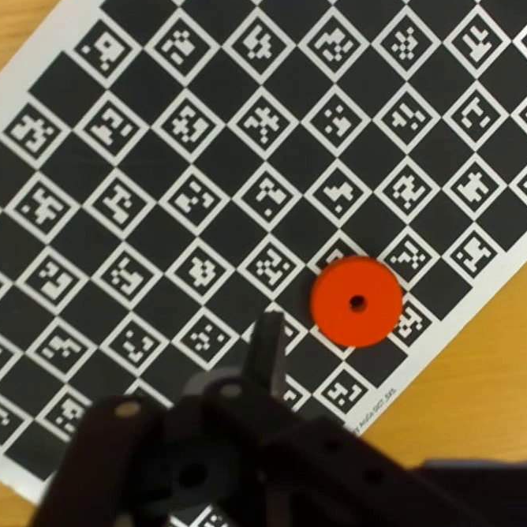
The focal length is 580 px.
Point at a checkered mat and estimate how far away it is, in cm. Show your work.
Pixel: (77, 155)
Edges: (41, 25), (411, 380)
Apparent size = sqrt((411 - 41)^2 + (380 - 25)^2) = 513 px
Real size: about 19.9 cm
Depth = focal length * real size / apparent size = 580 * 19.9 / 513 = 22.5 cm
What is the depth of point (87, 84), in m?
0.213
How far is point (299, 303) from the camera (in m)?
0.238
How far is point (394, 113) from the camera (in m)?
0.228
